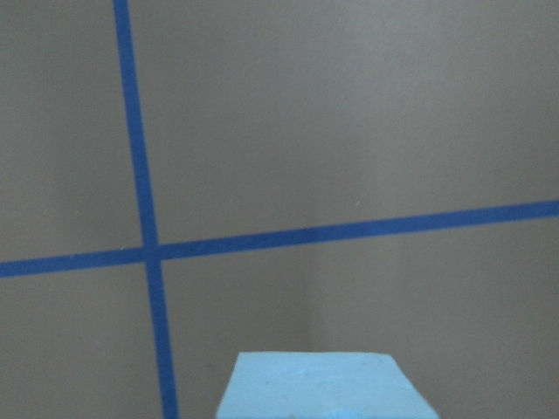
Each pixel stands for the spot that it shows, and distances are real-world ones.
> How far from the point at column 74, row 231 is the point at column 534, row 164? Reply in plain English.
roughly 28.8 centimeters
> camera to the point at column 67, row 401 distance pls
Reply in plain English.
Maybe 25.2 centimeters.
> Range to the point at column 160, row 353? Reply in plain English.
I'd say 25.0 centimeters.
> How far does the point at column 247, row 85 lie from the point of view of this shot? Reply in plain English.
25.6 centimeters.
> I want to know how far the point at column 507, row 374 is from the camera. Reply in plain English.
It's 23.6 centimeters away.
